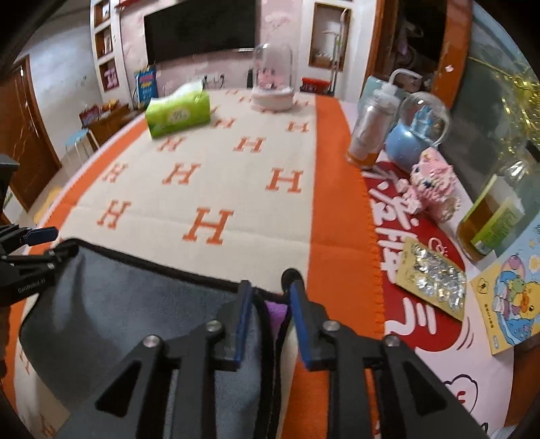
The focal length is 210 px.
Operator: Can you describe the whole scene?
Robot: A long table in a home is covered with a cream and orange cloth printed with a repeated letter H, and a grey cloth with black edging lies at the near end. Black robotic gripper parts reach in from the bottom and left edges. Bottles, a green tissue box and other household items sit around the table, with a TV on the far wall.
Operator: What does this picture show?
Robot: It shows black robot grippers at a dining table, with a grey, black-edged cloth lying on a patterned tablecloth.
Operator: Please determine how far apart the point at [432, 186] and the surface at [198, 64] are.
Robot: Approx. 209.2 centimeters.
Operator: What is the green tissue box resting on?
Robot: The green tissue box is on the table covered with the H-patterned cloth.
